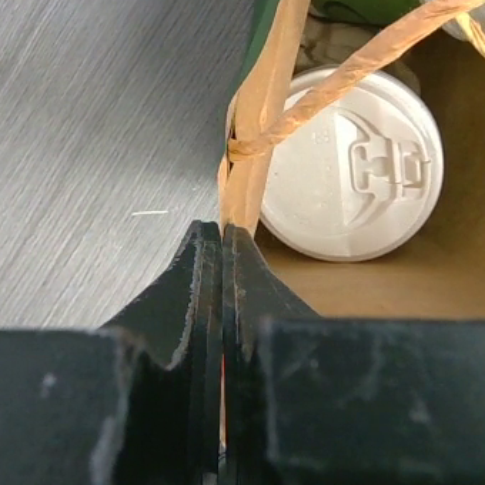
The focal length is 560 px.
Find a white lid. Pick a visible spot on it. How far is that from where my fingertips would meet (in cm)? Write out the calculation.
Where the fingertips would meet: at (219, 233), depth ≈ 14.9 cm
White lid: at (355, 179), depth ≈ 24.7 cm
Forward = object depth - fingertip depth = 24.7 - 14.9 = 9.8 cm
Right of the fingertips ≈ 5.8 cm
Down from the fingertips ≈ -1.2 cm
Straight-line distance = √(forward² + right² + down²) = √(9.8² + 5.8² + (-1.2)²) = 11.5 cm
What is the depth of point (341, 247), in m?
0.254
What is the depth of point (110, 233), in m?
0.383
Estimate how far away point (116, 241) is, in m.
0.386
